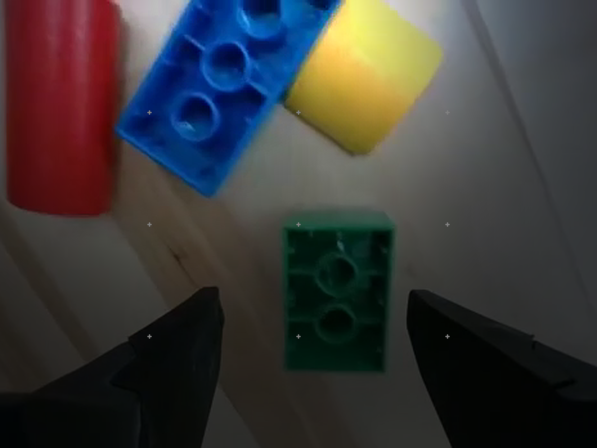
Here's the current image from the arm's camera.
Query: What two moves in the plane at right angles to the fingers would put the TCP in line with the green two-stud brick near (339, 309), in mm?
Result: 8 to the right; 10 down
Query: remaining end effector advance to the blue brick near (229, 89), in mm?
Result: 18
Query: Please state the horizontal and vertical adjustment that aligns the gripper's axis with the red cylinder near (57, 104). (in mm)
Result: 68 to the left; 49 up
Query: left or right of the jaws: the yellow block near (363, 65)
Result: right
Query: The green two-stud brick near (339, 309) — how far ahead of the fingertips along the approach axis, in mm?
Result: 15
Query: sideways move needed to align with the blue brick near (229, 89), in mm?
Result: 23 to the left
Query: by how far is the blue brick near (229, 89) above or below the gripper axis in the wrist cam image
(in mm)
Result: 53 up
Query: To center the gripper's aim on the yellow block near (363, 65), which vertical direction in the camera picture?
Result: up
